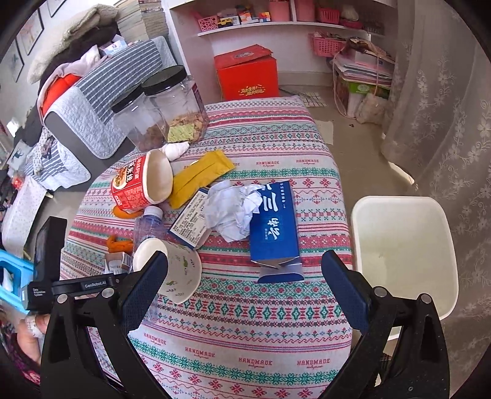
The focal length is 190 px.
Query: Which one's nearer, the yellow snack packet at pixel (214, 164) or the blue box at pixel (273, 237)?
A) the yellow snack packet B) the blue box
Result: B
Query: Which one's nearer, the white bin or the white tissue at pixel (230, 205)?
A) the white tissue B) the white bin
Result: A
Query: gripper aperture needed for the blue box at pixel (273, 237)?
A) 56 mm B) 34 mm C) 93 mm
Result: A
Query: the depth at the red box at pixel (248, 74)?
A) 105 mm B) 362 mm C) 195 mm D) 674 mm
Result: D
